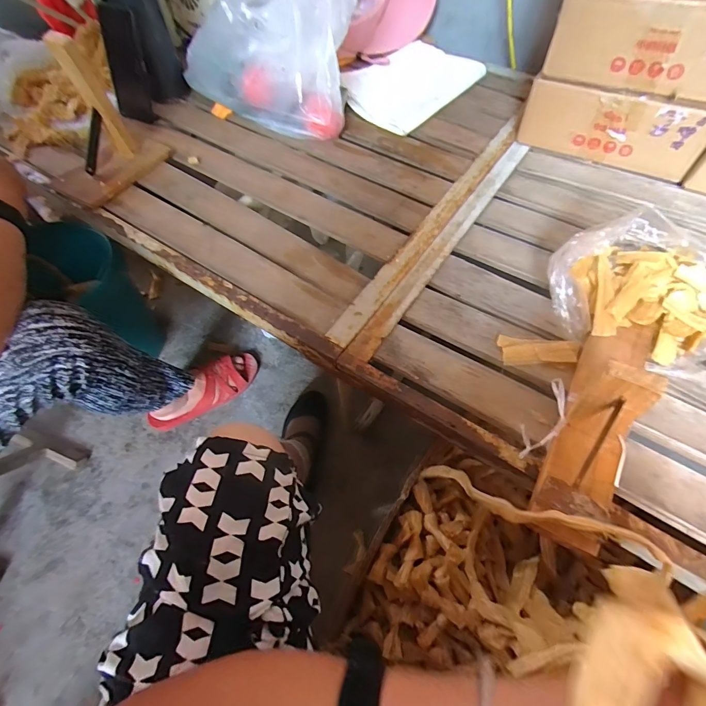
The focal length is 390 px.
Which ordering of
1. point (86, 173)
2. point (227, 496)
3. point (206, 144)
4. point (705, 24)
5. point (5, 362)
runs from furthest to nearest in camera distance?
point (206, 144)
point (86, 173)
point (705, 24)
point (5, 362)
point (227, 496)

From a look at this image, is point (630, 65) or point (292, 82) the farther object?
point (292, 82)

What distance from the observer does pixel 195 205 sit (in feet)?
2.058

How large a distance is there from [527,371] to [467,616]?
0.914 feet

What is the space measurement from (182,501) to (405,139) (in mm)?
690

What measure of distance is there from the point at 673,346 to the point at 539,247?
0.212m

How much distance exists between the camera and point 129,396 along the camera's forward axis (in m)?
0.554

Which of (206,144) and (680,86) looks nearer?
(680,86)

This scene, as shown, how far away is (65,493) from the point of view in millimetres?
749

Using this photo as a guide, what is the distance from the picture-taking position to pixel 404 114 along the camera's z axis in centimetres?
73.9

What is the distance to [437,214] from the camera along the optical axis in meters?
0.614

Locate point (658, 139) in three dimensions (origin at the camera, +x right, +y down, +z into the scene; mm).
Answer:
(461, -322, 589)

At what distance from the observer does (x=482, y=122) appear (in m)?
0.762

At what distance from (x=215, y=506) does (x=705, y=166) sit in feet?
2.574

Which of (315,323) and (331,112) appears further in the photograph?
(331,112)

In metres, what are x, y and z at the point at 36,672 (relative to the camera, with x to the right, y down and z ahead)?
(-0.511, 0.515, 0.629)

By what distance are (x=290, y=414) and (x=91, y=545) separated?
428mm

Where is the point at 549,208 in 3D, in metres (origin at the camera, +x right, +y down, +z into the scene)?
(0.305, -0.223, 0.604)

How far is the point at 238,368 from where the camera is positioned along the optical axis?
0.866m

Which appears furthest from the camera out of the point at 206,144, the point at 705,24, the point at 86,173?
the point at 206,144

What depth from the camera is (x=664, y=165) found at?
0.608 meters

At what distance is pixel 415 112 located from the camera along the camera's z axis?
2.434 ft

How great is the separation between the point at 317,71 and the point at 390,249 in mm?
343
